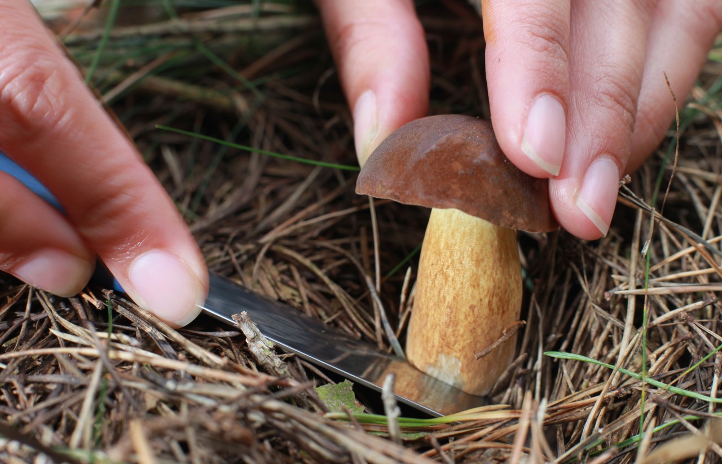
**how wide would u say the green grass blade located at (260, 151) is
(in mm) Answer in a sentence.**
The true width of the green grass blade located at (260, 151) is 1 mm.

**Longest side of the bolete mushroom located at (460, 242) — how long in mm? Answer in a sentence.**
The object referred to as the bolete mushroom located at (460, 242) is roughly 56 mm long.

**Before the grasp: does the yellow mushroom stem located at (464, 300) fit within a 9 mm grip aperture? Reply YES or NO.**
NO

